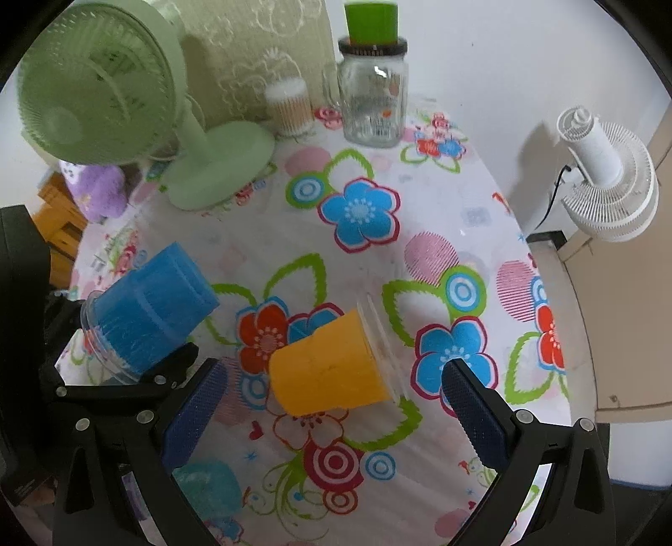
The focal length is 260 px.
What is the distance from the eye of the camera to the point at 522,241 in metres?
0.226

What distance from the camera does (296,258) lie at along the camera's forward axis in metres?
0.248

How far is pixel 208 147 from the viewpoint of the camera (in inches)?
11.07

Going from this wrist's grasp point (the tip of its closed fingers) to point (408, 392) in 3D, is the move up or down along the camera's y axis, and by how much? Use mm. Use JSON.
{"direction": "down", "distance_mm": 49}

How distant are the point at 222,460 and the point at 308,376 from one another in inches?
5.57

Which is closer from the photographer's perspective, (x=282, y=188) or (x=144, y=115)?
(x=144, y=115)

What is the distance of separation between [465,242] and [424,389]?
147 mm

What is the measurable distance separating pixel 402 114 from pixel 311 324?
25.4 centimetres

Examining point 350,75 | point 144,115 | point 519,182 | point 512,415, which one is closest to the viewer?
point 512,415

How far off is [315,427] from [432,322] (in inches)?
5.23

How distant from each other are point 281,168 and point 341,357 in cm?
25.2

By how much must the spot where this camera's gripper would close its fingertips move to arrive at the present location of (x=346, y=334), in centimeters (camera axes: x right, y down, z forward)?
(0.6, -0.9, 2.0)

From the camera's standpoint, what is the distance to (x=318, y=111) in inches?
13.48

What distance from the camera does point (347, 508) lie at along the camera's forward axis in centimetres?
16.0

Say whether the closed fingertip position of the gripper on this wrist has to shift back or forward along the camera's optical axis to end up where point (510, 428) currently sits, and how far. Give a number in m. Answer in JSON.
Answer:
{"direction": "back", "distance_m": 0.071}

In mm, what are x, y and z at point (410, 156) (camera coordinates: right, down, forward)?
(95, -162, 282)

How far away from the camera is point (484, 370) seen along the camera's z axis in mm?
189

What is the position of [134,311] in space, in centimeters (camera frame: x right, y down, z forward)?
(-11.2, 1.4, 11.3)

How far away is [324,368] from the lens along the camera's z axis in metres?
0.151

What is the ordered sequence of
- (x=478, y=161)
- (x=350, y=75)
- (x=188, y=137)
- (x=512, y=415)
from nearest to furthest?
(x=512, y=415) < (x=350, y=75) < (x=188, y=137) < (x=478, y=161)

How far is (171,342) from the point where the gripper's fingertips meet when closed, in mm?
98

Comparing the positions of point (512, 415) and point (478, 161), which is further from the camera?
point (478, 161)

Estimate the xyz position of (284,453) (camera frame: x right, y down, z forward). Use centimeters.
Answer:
(-4.2, 14.1, 18.4)

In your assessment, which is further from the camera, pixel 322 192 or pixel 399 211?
pixel 322 192

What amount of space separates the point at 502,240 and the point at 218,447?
351 millimetres

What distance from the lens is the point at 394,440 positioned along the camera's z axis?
0.588 feet

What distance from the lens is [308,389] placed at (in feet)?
0.507
